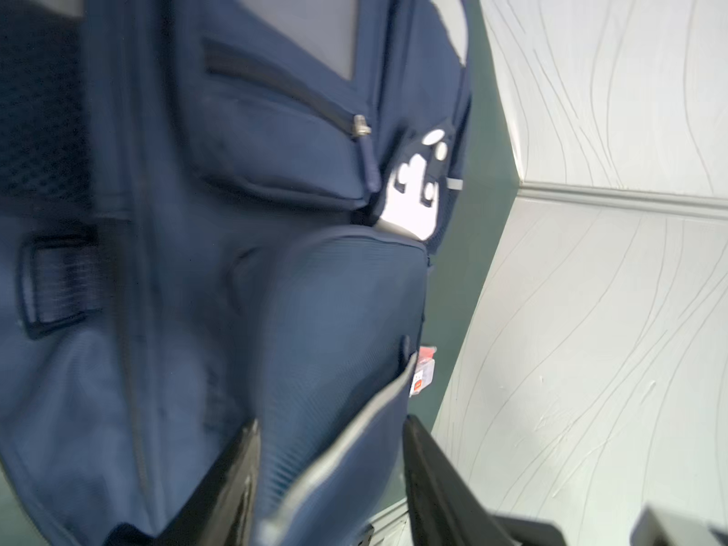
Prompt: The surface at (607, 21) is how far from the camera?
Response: 40.4 cm.

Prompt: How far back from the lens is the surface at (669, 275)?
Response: 64.2 cm.

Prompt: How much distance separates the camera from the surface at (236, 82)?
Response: 10.5 cm.

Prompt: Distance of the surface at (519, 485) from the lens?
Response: 66.4 cm.

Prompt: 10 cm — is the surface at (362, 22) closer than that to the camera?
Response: Nope.

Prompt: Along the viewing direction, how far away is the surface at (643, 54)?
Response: 42.7 cm.

